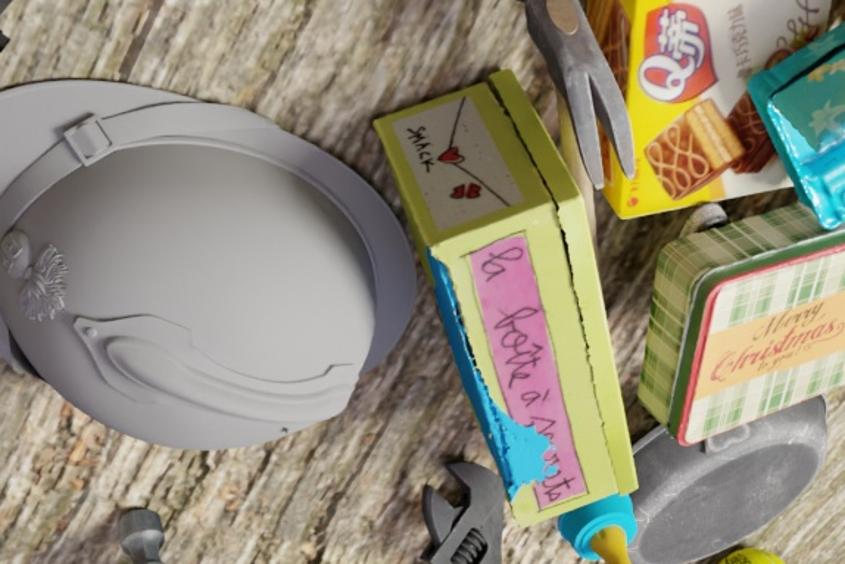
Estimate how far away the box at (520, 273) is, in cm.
71.8
